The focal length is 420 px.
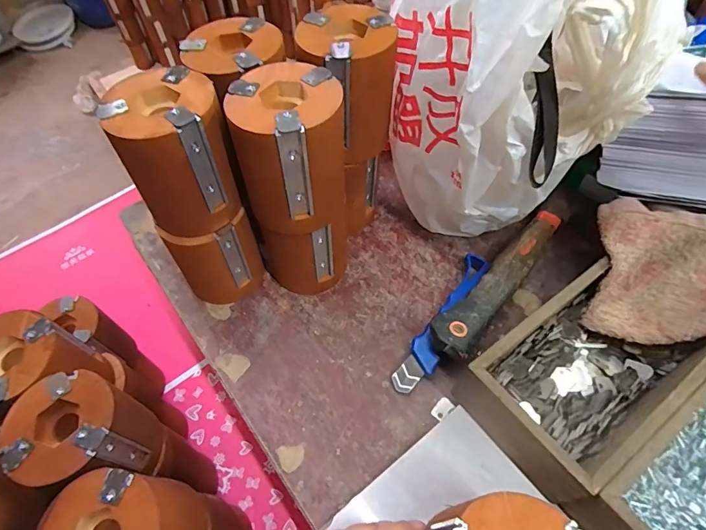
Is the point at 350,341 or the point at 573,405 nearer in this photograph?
the point at 573,405

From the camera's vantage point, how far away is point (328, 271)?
403 mm

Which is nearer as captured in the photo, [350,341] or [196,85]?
[196,85]

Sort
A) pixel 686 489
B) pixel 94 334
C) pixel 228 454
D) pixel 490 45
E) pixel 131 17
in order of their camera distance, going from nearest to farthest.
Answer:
pixel 490 45 < pixel 686 489 < pixel 94 334 < pixel 228 454 < pixel 131 17

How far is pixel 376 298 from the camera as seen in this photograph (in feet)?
1.37

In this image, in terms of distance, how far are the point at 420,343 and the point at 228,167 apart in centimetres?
21.8

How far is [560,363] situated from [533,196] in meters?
0.14

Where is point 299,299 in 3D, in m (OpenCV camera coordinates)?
(-0.054, 0.035, 0.415)

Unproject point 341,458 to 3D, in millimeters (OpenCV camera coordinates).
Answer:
(-10, 156, 336)

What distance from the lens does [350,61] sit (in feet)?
0.99

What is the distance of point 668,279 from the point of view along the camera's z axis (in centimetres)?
37.1

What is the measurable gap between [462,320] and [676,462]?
0.17 m

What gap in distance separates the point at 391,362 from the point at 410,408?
0.04m

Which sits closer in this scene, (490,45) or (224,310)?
(490,45)

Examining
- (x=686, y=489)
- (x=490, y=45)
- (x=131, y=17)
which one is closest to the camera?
(x=490, y=45)

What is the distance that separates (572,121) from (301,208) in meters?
0.21

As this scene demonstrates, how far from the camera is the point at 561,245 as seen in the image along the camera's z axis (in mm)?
455

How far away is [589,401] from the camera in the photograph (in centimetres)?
33.5

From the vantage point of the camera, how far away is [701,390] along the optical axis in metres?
0.30

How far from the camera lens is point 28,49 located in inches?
81.47

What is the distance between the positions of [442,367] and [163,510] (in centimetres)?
24.2

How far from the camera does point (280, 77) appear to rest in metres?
0.29

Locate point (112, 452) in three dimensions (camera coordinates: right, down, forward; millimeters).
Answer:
(-183, 142, 304)
